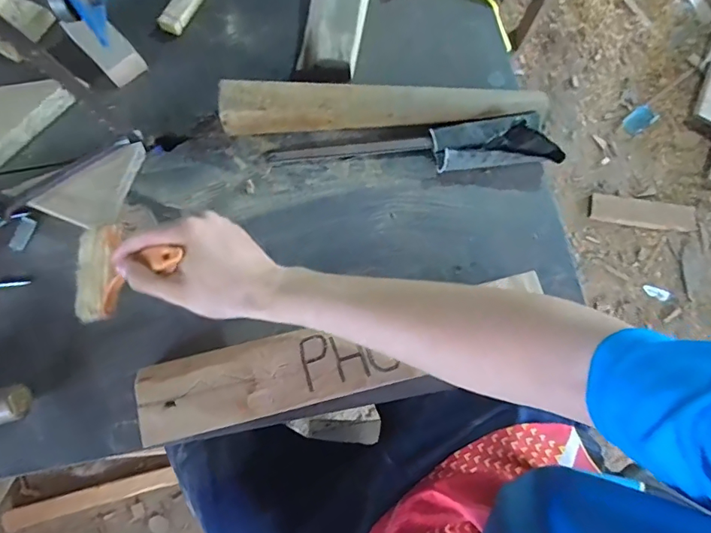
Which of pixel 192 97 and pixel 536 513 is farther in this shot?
pixel 192 97

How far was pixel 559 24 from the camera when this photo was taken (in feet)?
5.020

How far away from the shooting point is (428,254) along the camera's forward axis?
50.8 cm

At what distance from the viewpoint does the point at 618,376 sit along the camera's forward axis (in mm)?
280

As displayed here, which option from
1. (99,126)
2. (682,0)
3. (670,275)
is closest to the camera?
(99,126)

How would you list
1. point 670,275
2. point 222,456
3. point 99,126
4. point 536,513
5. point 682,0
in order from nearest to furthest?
point 536,513, point 99,126, point 222,456, point 670,275, point 682,0

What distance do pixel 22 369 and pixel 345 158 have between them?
39.8 centimetres

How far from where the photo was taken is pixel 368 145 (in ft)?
1.764

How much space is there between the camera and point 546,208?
0.518 meters

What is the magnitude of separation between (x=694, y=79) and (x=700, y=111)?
0.143m

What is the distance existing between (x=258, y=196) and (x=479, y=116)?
264 millimetres

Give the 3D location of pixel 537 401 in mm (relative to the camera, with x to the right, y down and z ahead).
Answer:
(130, 97, 336)

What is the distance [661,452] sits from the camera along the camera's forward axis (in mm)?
246

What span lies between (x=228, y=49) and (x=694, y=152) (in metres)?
1.456

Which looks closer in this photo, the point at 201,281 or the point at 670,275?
the point at 201,281

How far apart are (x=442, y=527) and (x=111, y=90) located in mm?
588

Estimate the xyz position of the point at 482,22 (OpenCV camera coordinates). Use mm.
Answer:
(158, -305, 584)

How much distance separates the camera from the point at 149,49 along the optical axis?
1.832ft

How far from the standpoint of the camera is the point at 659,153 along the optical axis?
1.388 meters

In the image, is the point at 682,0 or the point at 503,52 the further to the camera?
the point at 682,0

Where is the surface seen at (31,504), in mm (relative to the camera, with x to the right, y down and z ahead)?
(-747, 550, 1080)

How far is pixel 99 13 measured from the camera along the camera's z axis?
32.9 cm

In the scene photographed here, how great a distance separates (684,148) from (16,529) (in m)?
2.045
